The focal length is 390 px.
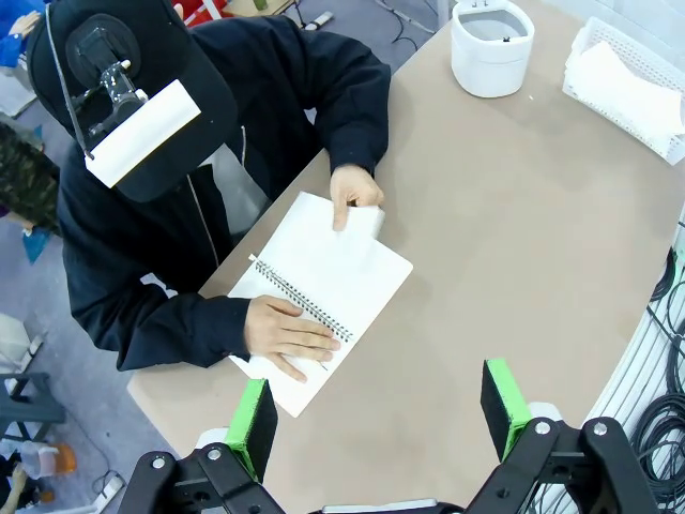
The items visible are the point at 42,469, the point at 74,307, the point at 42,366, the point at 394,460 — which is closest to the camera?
the point at 394,460

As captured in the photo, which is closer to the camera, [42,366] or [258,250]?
[258,250]

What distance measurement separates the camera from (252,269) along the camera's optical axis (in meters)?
0.604

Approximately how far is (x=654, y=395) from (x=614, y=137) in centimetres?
49.7

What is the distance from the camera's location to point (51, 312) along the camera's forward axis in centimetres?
168.9

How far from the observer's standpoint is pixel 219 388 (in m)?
0.557

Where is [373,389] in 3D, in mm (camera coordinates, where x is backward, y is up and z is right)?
(-518, -177, 44)

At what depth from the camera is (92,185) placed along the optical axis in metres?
0.474

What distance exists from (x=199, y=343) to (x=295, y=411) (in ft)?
0.563

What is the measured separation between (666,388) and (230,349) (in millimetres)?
809

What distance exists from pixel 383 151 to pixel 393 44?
5.103 feet

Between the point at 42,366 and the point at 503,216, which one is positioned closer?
the point at 503,216

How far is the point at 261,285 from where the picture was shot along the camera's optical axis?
0.593m

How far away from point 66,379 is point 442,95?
6.703 ft

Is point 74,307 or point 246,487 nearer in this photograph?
point 246,487

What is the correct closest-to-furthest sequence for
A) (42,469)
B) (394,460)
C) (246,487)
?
(246,487), (394,460), (42,469)

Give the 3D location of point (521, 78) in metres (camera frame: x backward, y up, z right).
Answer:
(-0.590, 0.329, 0.324)

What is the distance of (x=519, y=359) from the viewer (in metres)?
0.492

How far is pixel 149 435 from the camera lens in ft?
4.617

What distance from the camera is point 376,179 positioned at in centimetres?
61.2

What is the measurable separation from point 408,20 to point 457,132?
5.517ft

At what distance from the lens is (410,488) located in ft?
1.529

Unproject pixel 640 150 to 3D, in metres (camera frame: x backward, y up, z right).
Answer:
(-0.539, 0.205, 0.550)
